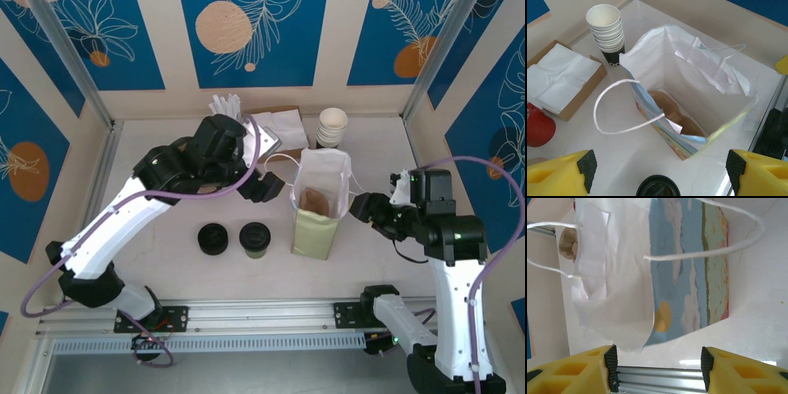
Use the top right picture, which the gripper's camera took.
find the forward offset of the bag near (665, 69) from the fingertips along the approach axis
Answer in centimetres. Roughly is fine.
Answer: Roughly 34 cm.
